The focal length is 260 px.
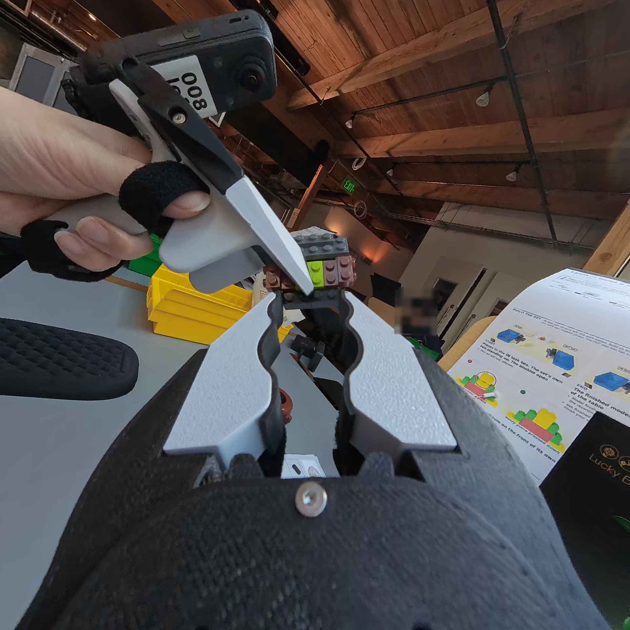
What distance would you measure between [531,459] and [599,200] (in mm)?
4623

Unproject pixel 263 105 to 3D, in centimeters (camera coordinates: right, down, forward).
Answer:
(-86.2, -353.8, 446.4)

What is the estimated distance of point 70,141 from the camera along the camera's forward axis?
0.397 feet

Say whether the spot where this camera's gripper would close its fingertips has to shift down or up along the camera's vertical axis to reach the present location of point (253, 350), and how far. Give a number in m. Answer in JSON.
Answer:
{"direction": "down", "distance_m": 0.026}

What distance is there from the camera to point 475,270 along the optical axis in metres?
4.62

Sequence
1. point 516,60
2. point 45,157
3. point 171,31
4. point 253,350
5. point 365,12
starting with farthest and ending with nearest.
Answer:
point 365,12 → point 516,60 → point 171,31 → point 45,157 → point 253,350

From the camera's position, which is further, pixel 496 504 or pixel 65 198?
pixel 65 198

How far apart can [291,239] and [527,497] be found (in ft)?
0.43

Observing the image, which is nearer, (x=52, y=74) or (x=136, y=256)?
(x=136, y=256)

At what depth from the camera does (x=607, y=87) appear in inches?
86.79

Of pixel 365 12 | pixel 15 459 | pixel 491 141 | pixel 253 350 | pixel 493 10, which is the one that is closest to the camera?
pixel 253 350

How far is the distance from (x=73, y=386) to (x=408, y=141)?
490.4 centimetres

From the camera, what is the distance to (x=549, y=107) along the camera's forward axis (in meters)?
2.60

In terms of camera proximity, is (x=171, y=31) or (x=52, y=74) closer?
(x=171, y=31)

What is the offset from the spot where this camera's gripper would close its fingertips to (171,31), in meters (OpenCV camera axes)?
(-0.083, -0.154, 0.003)

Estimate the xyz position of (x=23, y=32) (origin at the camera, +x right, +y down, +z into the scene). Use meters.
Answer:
(-5.091, -4.936, 4.616)

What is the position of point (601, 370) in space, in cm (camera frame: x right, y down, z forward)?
(40.0, 7.7, 36.9)

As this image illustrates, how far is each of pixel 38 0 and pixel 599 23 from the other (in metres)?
7.91

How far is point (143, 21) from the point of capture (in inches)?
136.90

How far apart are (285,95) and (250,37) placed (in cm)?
572.5

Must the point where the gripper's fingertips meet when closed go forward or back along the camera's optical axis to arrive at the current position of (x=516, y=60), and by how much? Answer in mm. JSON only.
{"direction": "forward", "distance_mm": 2214}

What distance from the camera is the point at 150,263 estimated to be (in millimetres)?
732

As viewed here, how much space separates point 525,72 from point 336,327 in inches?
114.54

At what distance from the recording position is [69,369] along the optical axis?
30.6 cm

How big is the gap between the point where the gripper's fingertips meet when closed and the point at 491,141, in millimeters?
4073

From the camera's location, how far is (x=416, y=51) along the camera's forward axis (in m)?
2.58

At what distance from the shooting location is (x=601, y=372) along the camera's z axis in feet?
1.21
